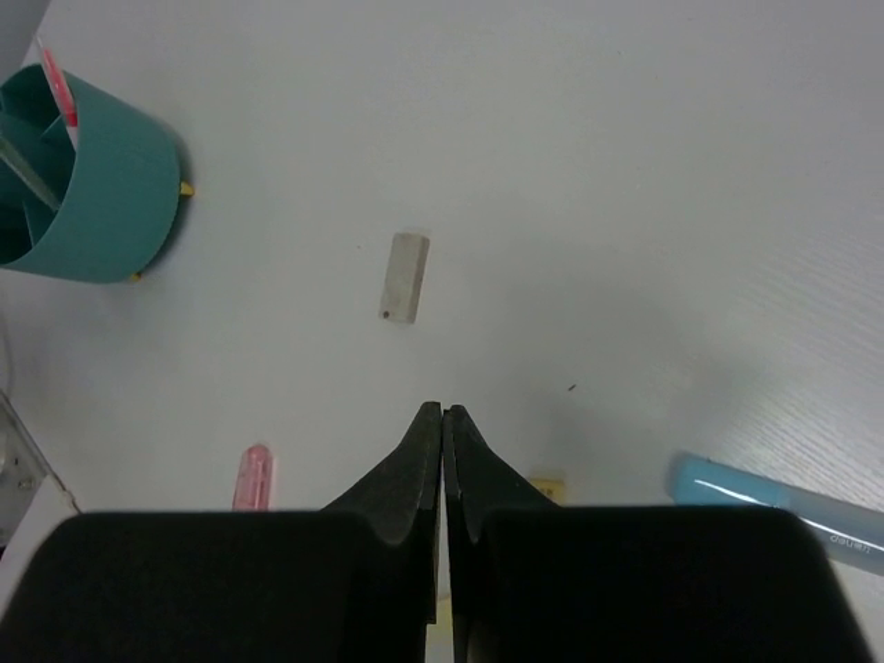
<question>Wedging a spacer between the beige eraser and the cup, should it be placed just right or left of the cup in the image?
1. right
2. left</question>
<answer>1. right</answer>
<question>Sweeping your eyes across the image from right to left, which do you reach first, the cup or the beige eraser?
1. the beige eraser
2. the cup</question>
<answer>1. the beige eraser</answer>
